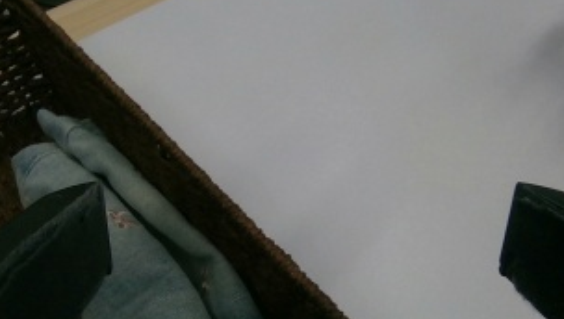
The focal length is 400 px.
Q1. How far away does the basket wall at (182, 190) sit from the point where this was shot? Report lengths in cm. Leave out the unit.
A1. 20

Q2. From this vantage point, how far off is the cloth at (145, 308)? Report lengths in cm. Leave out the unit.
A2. 19

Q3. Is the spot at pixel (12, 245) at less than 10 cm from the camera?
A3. yep

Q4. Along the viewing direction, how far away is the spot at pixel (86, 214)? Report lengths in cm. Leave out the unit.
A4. 8

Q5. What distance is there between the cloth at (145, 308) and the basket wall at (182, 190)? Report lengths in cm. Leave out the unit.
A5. 6

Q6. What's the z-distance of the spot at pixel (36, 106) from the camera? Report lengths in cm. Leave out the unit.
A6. 34

